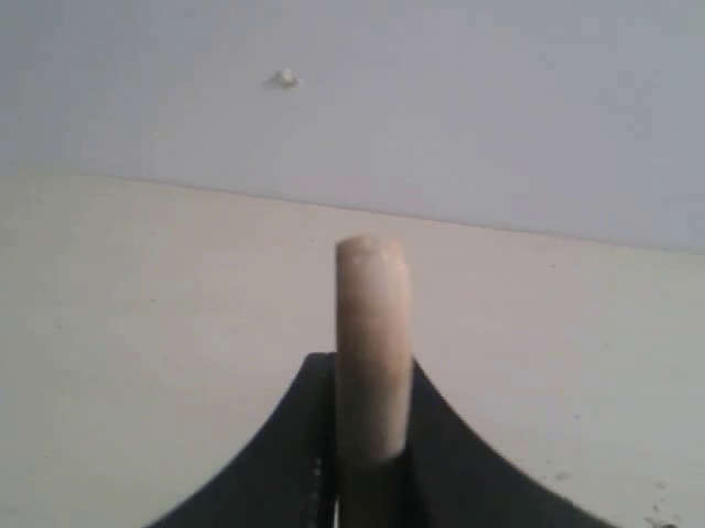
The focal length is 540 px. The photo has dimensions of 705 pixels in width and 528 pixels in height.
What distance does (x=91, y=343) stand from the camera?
35.4cm

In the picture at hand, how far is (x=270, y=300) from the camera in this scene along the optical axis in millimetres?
416

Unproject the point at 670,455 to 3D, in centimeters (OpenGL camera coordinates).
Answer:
(19.2, -12.8, -32.9)

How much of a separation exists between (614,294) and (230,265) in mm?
332

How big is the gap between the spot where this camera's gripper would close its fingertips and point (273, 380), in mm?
237

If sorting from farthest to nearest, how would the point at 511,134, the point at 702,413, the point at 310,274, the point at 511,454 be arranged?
the point at 511,134, the point at 310,274, the point at 702,413, the point at 511,454

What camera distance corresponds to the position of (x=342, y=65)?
49.4 centimetres

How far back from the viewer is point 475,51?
47.6cm

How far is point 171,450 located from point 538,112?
409mm

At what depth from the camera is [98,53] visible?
0.515 meters

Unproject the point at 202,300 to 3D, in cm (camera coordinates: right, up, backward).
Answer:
(-11.1, -4.2, -40.6)

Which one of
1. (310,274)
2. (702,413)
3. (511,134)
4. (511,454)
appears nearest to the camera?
(511,454)

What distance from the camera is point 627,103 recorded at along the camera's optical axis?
48.8 cm

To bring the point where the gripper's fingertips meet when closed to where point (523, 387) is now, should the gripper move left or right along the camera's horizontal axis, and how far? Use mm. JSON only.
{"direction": "right", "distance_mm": 114}

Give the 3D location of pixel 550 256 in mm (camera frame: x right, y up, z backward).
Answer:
(191, -12, -522)

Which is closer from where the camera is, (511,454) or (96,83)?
(511,454)

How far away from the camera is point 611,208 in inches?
21.35

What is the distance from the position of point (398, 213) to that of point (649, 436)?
11.98 inches

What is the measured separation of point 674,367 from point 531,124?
0.778 feet

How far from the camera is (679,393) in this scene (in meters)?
0.378

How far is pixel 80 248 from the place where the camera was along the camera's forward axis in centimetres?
44.7

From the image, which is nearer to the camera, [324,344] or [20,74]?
[324,344]

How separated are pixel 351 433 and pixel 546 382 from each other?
321mm

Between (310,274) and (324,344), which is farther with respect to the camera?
(310,274)

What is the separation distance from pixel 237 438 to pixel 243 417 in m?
0.014

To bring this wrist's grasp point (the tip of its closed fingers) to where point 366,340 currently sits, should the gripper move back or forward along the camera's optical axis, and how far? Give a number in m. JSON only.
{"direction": "back", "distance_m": 0.039}

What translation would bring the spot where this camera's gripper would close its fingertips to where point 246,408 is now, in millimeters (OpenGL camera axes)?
(-63, -64, -203)
